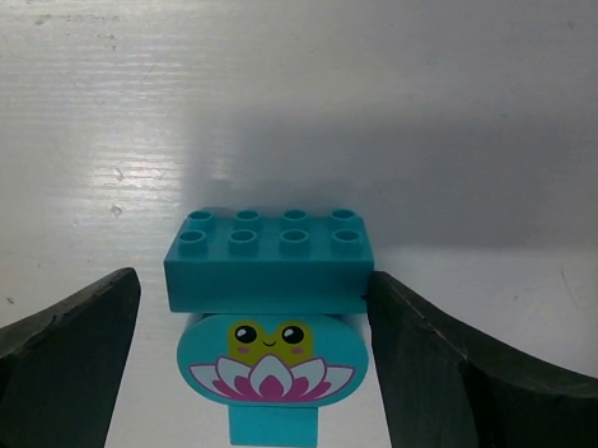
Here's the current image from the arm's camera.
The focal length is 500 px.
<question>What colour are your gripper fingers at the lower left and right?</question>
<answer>The gripper fingers are black.</answer>
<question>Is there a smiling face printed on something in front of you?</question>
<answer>Yes, there is</answer>
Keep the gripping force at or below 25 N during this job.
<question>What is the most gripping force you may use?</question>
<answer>25 N</answer>
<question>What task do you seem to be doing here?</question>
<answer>Handling or stacking toy bricks</answer>
<question>Is the gap between the camera and the surface at x=204, y=265 smaller than 20 centimetres?</question>
<answer>yes</answer>
